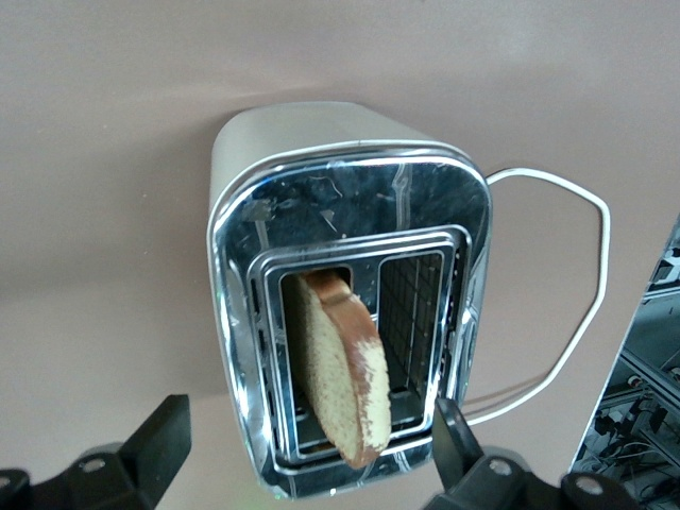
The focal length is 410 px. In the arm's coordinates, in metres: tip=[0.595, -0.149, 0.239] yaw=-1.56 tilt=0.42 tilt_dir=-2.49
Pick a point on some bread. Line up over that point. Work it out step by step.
Bread: at (338, 366)
Going straight down, the gripper lands at: (290, 320)
Error right in the image ~ 0.019 m
Error up in the image ~ -0.013 m
Image right, in the arm's axes = (cos(yaw), sin(yaw)) = (cos(-1.56), sin(-1.56)) = (0.011, -1.000)
Image up, in the arm's axes = (-sin(yaw), cos(yaw)) = (1.000, 0.011)
Move = error right * image right + error up * image up = 0.019 * (0.011, -1.000) + (-0.013) * (1.000, 0.011) = (-0.013, -0.019) m
New position = tip + move = (0.595, -0.149) + (-0.013, -0.019) = (0.582, -0.168) m
Length of the move = sqrt((-0.013)**2 + (-0.019)**2) = 0.023 m
Lined up already (within 0.02 m)? 0.023 >= 0.02, so no
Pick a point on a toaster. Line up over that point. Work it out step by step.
Toaster: at (319, 139)
Going straight down, the gripper lands at: (290, 320)
Error right in the image ~ 0.023 m
Error up in the image ~ 0.090 m
Image right, in the arm's axes = (cos(yaw), sin(yaw)) = (cos(-1.56), sin(-1.56)) = (0.011, -1.000)
Image up, in the arm's axes = (-sin(yaw), cos(yaw)) = (1.000, 0.011)
Move = error right * image right + error up * image up = 0.023 * (0.011, -1.000) + 0.090 * (1.000, 0.011) = (0.090, -0.022) m
New position = tip + move = (0.595, -0.149) + (0.090, -0.022) = (0.685, -0.171) m
Length of the move = sqrt(0.090**2 + (-0.022)**2) = 0.093 m
Lined up already (within 0.02 m)? 0.093 >= 0.02, so no
